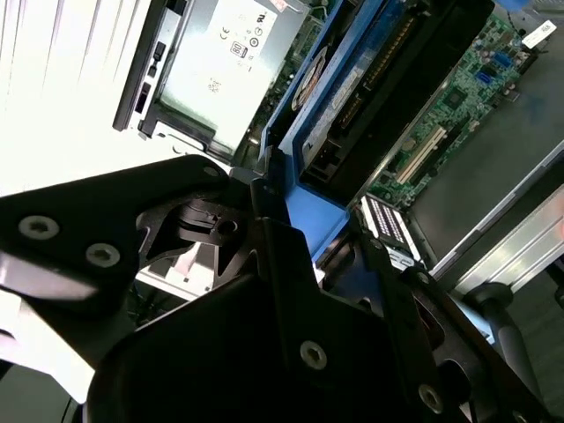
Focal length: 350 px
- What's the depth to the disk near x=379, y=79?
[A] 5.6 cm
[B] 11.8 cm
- [B] 11.8 cm
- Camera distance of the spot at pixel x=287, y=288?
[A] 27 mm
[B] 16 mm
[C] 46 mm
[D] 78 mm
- [D] 78 mm
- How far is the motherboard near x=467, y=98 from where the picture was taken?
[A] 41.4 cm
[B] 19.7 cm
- [A] 41.4 cm
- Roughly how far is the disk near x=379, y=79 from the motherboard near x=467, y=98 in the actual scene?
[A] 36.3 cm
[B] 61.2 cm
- [A] 36.3 cm
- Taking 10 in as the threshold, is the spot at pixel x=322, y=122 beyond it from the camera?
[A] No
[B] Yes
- [A] No
